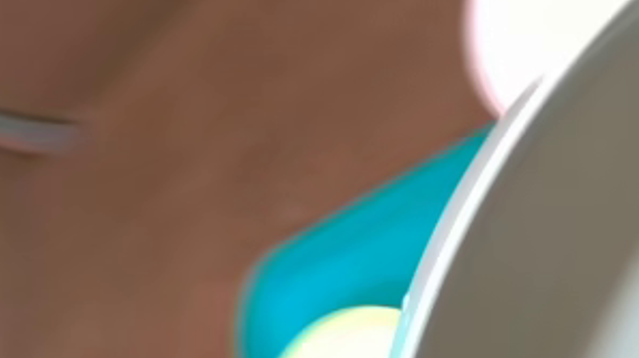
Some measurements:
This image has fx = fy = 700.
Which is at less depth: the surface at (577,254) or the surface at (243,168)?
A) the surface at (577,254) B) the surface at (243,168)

A

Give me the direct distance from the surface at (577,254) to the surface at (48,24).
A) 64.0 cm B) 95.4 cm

A

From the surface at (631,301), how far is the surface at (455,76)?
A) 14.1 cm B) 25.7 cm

B

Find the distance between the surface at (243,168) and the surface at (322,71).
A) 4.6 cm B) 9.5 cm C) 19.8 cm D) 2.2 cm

B

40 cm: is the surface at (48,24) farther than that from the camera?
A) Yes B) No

A

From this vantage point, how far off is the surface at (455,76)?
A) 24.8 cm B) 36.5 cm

B

